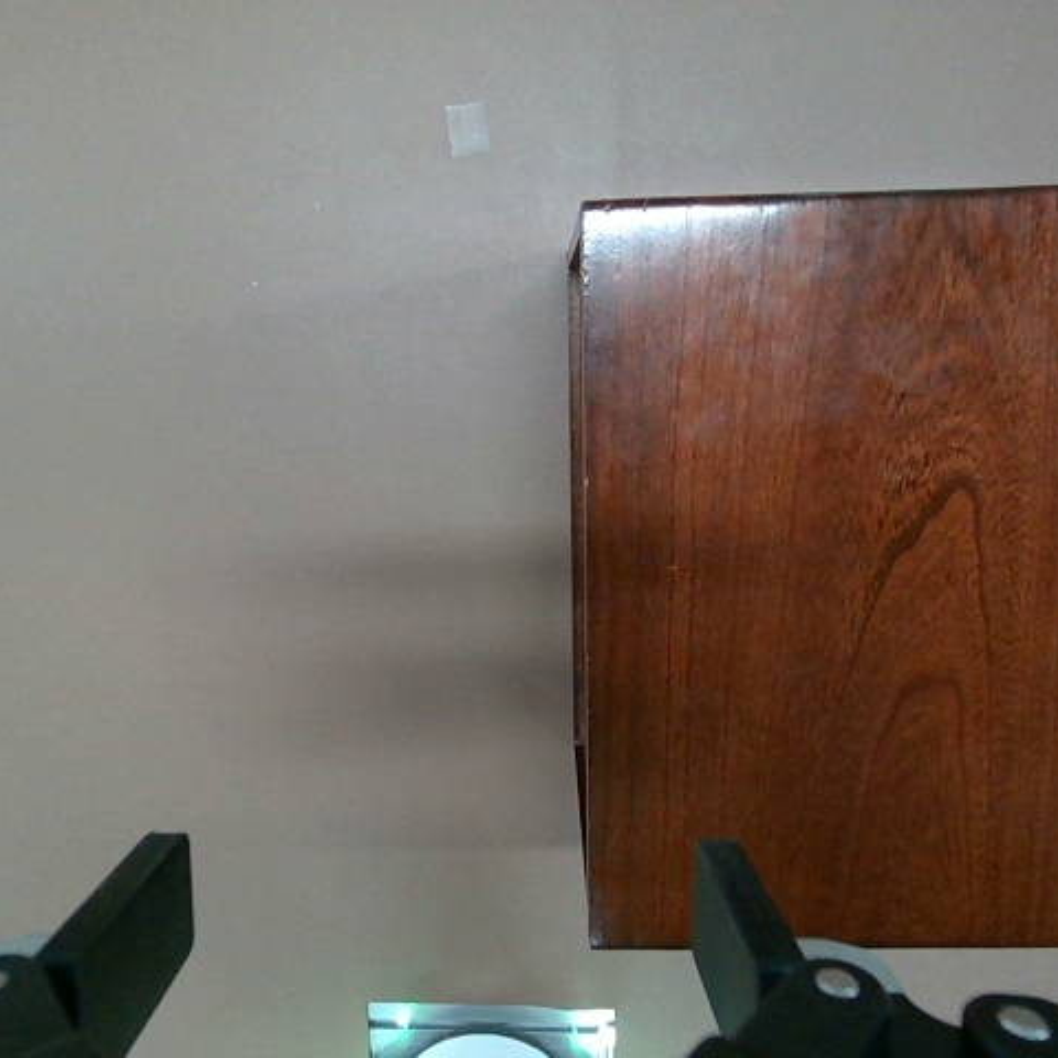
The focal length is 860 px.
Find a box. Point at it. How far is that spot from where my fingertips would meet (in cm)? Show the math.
Where the fingertips would meet: pixel (442, 861), depth ≈ 16.4 cm
Box: pixel (865, 554), depth ≈ 36.4 cm
Ahead = object depth - fingertip depth = 36.4 - 16.4 = 20.0 cm
Right of the fingertips ≈ 16.8 cm
Down from the fingertips ≈ -5.6 cm
Straight-line distance = sqrt(ahead^2 + right^2 + down^2) = sqrt(20.0^2 + 16.8^2 + (-5.6)^2) = 26.7 cm
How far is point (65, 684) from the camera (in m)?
0.621
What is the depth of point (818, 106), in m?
0.517
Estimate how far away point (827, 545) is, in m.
0.363
